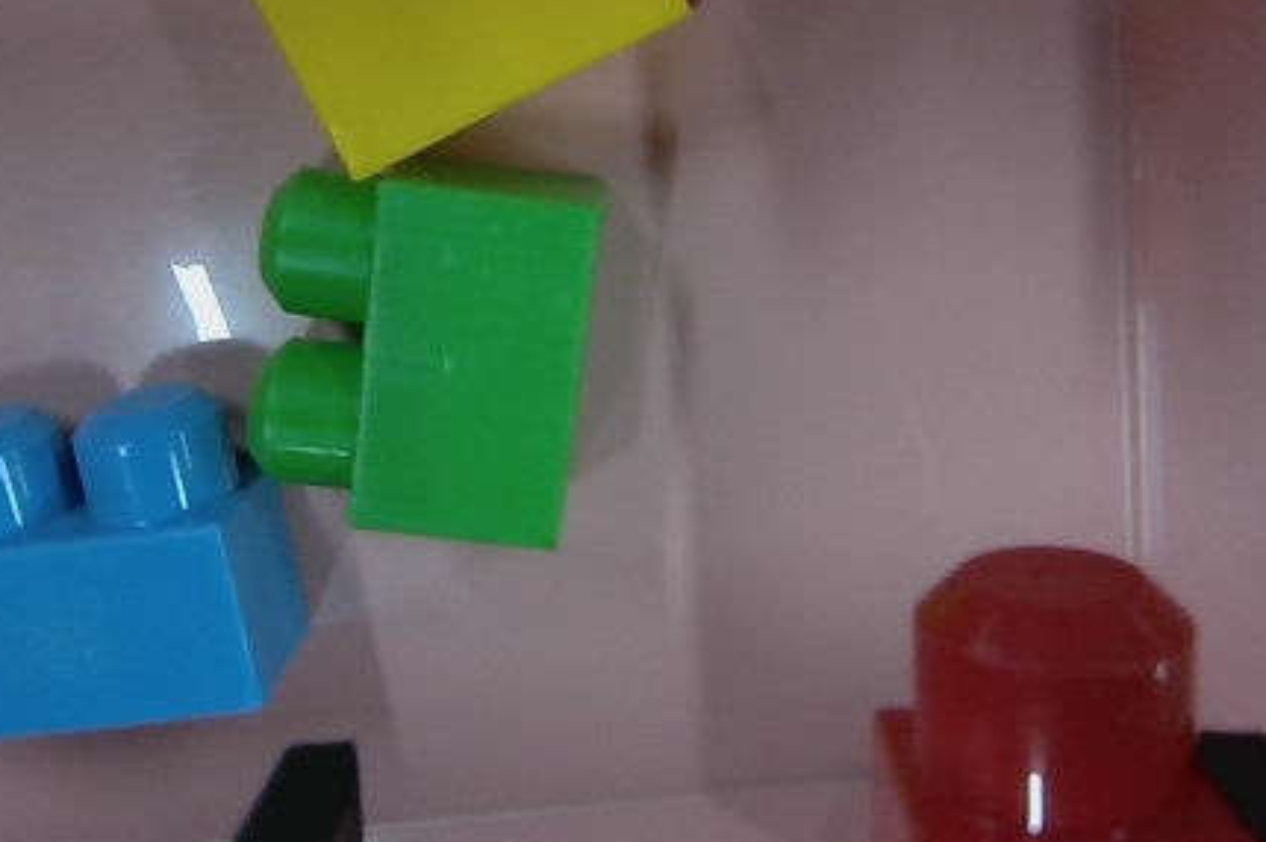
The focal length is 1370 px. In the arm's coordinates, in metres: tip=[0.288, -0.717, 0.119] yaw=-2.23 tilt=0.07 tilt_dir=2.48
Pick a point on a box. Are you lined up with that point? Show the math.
Box: at (1037, 163)
Spot straight below the gripper: (732, 473)
Offset right in the picture ≈ 0.058 m
Offset up in the picture ≈ 0.060 m
Picture right, in the arm's axes = (cos(yaw), sin(yaw)) = (cos(-2.23), sin(-2.23)) = (-0.612, -0.790)
Picture up, in the arm's axes = (-sin(yaw), cos(yaw)) = (0.790, -0.612)
Move = offset right × picture right + offset up × picture up = 0.058 × (-0.612, -0.790) + 0.060 × (0.790, -0.612) = (0.012, -0.083) m
Target = tip + move = (0.288, -0.717) + (0.012, -0.083) = (0.300, -0.800) m
Length of the move = √(0.012² + (-0.083)²) = 0.084 m
Lined up (within 0.02 m)? 0.084 ≥ 0.02, so no
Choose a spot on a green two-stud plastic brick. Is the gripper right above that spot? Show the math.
Green two-stud plastic brick: at (437, 419)
Spot straight below the gripper: (732, 473)
Offset right in the picture ≈ -0.051 m
Offset up in the picture ≈ 0.022 m
Picture right, in the arm's axes = (cos(yaw), sin(yaw)) = (cos(-2.23), sin(-2.23)) = (-0.612, -0.790)
Picture up, in the arm's axes = (-sin(yaw), cos(yaw)) = (0.790, -0.612)
Move = offset right × picture right + offset up × picture up = -0.051 × (-0.612, -0.790) + 0.022 × (0.790, -0.612) = (0.049, 0.027) m
Target = tip + move = (0.288, -0.717) + (0.049, 0.027) = (0.337, -0.690) m
Length of the move = √(0.049² + 0.027²) = 0.056 m
Lined up (within 0.02 m)? 0.056 ≥ 0.02, so no
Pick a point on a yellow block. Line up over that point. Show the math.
Yellow block: at (422, 7)
Spot straight below the gripper: (732, 473)
Offset right in the picture ≈ -0.049 m
Offset up in the picture ≈ 0.091 m
Picture right, in the arm's axes = (cos(yaw), sin(yaw)) = (cos(-2.23), sin(-2.23)) = (-0.612, -0.790)
Picture up, in the arm's axes = (-sin(yaw), cos(yaw)) = (0.790, -0.612)
Move = offset right × picture right + offset up × picture up = -0.049 × (-0.612, -0.790) + 0.091 × (0.790, -0.612) = (0.102, -0.017) m
Target = tip + move = (0.288, -0.717) + (0.102, -0.017) = (0.390, -0.734) m
Length of the move = √(0.102² + (-0.017)²) = 0.103 m
Lined up to begin with (within 0.02 m)? 0.103 ≥ 0.02, so no
